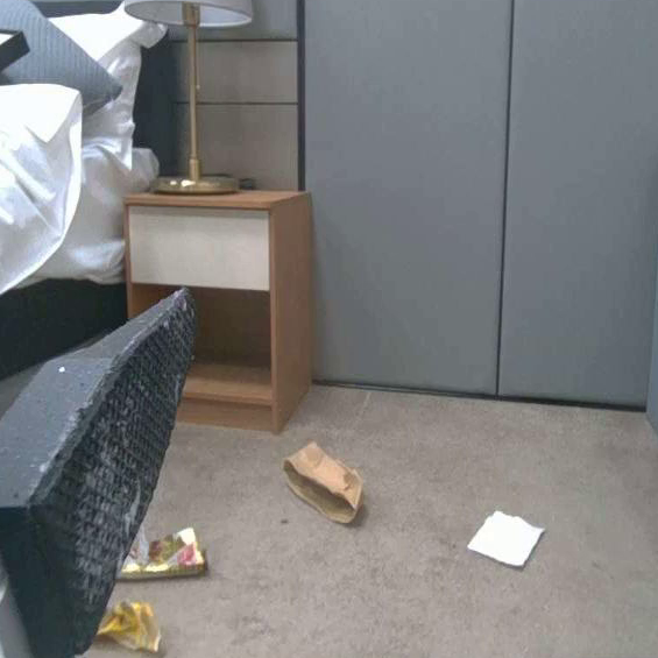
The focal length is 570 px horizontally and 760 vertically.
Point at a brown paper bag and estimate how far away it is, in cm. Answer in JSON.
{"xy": [322, 480], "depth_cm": 111.8}
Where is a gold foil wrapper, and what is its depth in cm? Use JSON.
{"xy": [127, 623], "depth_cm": 80.4}
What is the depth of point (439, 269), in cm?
152.7
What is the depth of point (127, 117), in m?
1.394
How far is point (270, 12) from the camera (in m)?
1.516
